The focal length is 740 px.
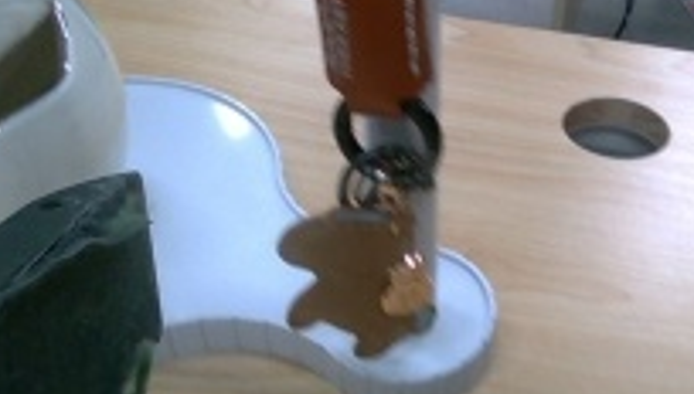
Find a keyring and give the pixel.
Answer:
(369, 185)

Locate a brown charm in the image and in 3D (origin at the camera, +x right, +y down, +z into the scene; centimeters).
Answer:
(355, 266), at (0.3, 1.8, 19.7)

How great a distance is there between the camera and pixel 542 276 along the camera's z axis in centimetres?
26.5

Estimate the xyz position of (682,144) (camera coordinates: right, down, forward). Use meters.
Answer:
(0.152, -0.024, 0.318)

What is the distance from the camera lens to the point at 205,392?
24.1 cm

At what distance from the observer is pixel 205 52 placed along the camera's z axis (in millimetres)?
403

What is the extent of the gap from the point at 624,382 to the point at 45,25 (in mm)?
201

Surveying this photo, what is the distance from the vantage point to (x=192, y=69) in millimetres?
391

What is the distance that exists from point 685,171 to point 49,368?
0.289m

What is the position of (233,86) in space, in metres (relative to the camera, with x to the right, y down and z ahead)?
(-0.055, -0.055, 0.375)

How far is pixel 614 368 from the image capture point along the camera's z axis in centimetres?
23.2

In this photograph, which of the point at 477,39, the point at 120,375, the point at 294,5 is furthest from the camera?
the point at 294,5

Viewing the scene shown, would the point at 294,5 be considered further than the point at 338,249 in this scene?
Yes

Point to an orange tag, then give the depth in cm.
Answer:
(369, 32), 15.1 cm

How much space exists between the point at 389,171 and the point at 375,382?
0.245 feet

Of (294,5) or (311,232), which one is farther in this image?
(294,5)

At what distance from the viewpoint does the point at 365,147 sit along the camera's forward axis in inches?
7.28

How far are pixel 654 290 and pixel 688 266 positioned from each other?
0.064 ft

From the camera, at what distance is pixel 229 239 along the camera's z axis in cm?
27.4

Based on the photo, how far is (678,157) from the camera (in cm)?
31.1
